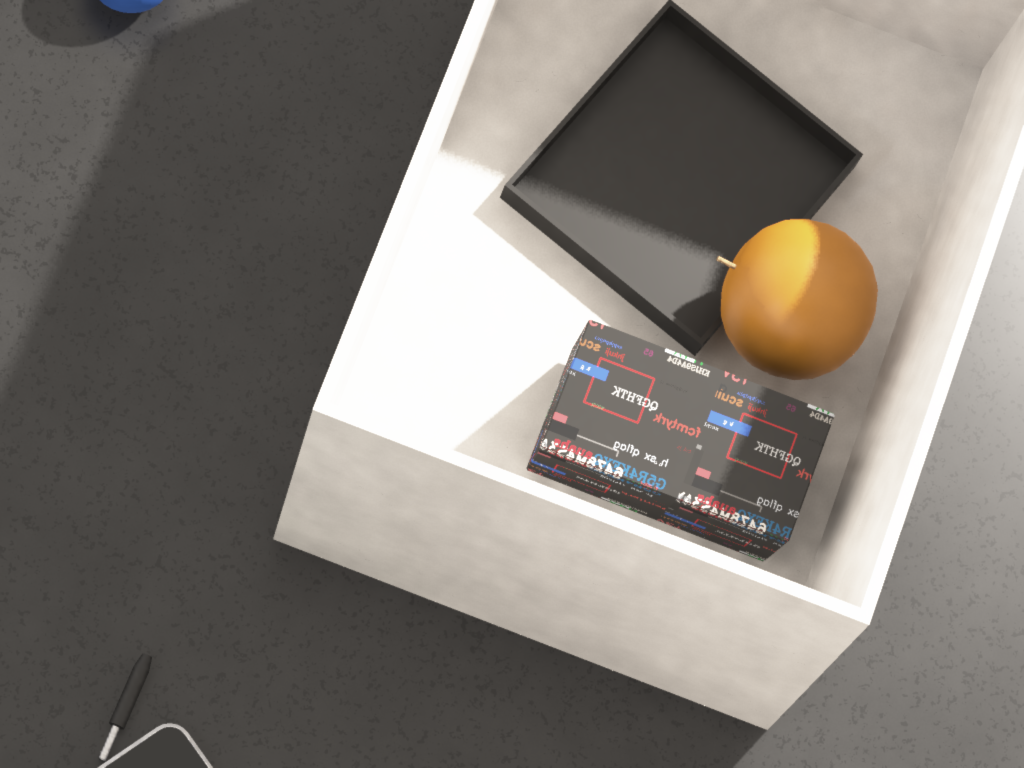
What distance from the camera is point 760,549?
185.7 cm

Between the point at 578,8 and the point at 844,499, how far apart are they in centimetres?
29.8

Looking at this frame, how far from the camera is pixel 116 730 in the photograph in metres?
1.812

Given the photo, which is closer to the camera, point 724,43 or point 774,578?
point 774,578

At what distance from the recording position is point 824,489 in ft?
6.234

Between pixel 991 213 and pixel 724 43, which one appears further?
pixel 724 43

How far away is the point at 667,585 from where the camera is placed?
5.589 ft

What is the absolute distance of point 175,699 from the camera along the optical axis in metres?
1.826

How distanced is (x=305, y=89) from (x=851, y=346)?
310 millimetres

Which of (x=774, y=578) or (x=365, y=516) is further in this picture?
(x=365, y=516)

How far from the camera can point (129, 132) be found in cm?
190.8

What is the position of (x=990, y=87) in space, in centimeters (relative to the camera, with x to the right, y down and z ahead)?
(24.2, -15.0, 191.7)

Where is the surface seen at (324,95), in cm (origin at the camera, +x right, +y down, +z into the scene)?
(-9.5, -14.7, 192.9)

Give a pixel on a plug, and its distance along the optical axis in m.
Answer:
(126, 702), 1.814 m

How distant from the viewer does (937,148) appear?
77.33 inches

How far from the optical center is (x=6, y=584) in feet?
6.008

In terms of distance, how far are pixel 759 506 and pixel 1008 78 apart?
0.247 m

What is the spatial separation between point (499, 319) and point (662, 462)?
13.8 centimetres
